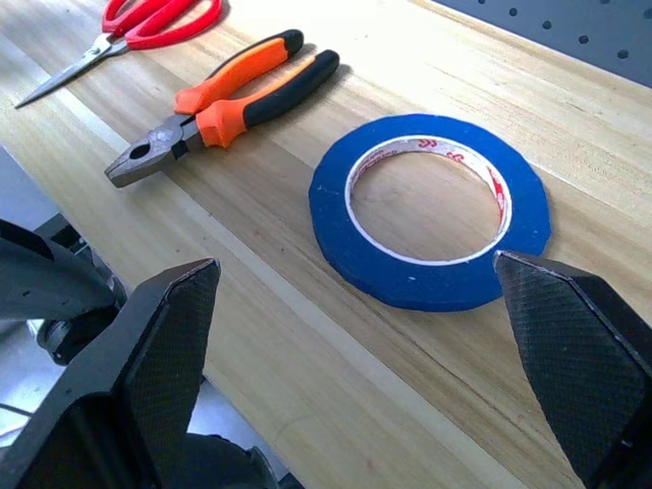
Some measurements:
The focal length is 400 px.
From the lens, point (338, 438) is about 16 centimeters away.
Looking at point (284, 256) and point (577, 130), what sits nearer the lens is point (284, 256).
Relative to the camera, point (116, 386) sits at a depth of 6 centimeters.
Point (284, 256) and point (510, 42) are 23 centimeters apart.
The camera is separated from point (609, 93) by 25 centimeters.
